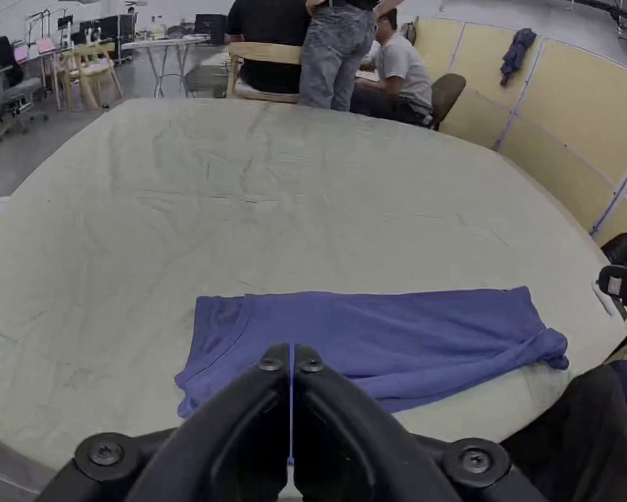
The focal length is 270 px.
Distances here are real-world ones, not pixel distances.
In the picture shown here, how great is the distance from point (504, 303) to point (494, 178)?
0.686 meters

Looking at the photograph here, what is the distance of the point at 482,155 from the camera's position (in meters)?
1.075

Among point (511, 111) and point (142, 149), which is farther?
point (511, 111)

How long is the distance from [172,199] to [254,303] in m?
0.273

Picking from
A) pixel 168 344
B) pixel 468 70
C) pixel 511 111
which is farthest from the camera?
pixel 468 70

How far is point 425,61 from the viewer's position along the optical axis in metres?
2.325

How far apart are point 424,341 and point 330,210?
0.286 m

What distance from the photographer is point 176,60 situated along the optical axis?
1.326 meters

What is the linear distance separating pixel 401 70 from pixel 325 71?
0.555m

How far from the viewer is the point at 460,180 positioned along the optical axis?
29.58 inches

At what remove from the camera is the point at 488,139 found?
1696 millimetres

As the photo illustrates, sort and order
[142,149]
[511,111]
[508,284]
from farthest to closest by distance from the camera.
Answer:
[511,111], [142,149], [508,284]

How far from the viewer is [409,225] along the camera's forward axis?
1.692 ft

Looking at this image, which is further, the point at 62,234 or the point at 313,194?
the point at 313,194

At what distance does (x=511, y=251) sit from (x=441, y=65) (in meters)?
2.595

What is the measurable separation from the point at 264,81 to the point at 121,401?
1455 millimetres

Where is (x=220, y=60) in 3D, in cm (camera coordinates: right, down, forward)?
(-72.3, -148.9, 165.5)

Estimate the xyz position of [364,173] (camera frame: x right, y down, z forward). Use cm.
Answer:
(12.6, -18.8, 63.1)

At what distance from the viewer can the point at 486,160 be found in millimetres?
1019

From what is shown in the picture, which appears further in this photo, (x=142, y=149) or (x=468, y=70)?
(x=468, y=70)

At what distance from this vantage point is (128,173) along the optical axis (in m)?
0.456

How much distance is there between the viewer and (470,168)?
86.2 cm

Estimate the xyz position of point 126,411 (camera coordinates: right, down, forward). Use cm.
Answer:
(-18.7, 17.2, 19.9)
